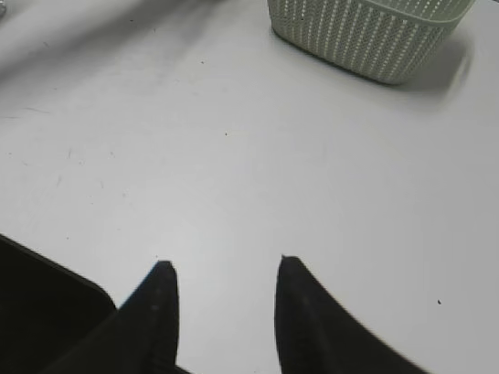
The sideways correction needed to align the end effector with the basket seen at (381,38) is 6.0 inches to the right.
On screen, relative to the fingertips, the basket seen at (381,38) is higher.
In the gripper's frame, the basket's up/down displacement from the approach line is 1.4 inches up.
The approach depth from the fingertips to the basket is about 14.0 inches.
